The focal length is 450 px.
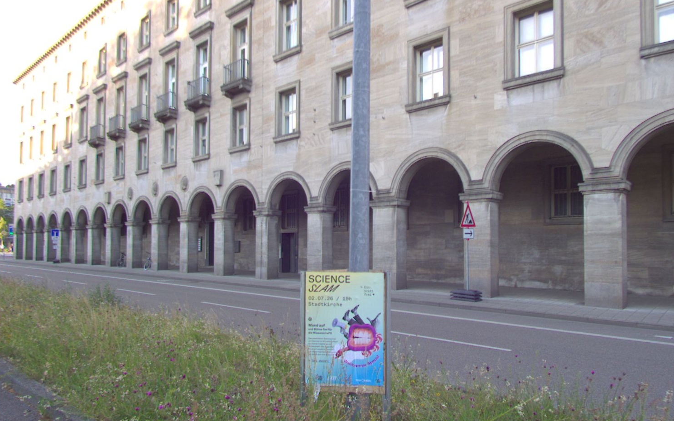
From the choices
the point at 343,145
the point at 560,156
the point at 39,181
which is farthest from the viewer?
the point at 39,181

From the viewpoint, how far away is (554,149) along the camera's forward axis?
1656 cm

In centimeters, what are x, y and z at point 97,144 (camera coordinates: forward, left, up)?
(3487, 1842, 492)

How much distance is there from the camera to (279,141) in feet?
70.0

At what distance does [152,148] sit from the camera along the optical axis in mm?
29941

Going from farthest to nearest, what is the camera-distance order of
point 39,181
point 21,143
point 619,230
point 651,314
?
point 21,143 → point 39,181 → point 619,230 → point 651,314

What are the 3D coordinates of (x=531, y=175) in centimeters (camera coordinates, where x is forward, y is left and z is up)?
(1704, -726, 126)

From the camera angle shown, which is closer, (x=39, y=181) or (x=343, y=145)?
(x=343, y=145)

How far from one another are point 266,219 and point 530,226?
38.3 ft

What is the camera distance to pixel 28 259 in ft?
158

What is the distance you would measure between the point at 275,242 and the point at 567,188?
12.8m

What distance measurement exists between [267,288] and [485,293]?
28.8 ft

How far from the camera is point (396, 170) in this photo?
16.9 metres

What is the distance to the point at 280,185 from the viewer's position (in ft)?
70.6

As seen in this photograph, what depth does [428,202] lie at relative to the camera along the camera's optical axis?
19899 mm

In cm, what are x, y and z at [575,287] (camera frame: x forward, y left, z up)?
(1575, -833, -262)

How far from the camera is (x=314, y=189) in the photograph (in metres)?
19.7

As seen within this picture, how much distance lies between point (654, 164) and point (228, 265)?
19103 millimetres

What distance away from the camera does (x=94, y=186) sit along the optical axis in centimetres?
3599

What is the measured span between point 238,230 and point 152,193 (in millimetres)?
6094

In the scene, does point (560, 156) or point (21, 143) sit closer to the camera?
point (560, 156)

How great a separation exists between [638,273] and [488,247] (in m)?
4.97

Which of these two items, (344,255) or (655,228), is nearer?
(655,228)
